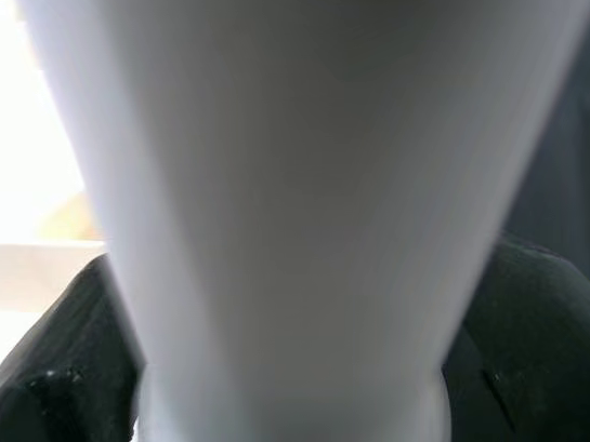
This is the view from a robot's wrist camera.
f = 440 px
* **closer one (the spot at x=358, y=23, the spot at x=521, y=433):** spot at x=358, y=23
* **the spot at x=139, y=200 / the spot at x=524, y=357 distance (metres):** 0.06
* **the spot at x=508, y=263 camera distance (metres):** 0.07
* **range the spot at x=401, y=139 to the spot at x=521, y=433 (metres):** 0.05
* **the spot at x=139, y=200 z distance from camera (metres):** 0.06
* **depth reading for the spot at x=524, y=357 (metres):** 0.07
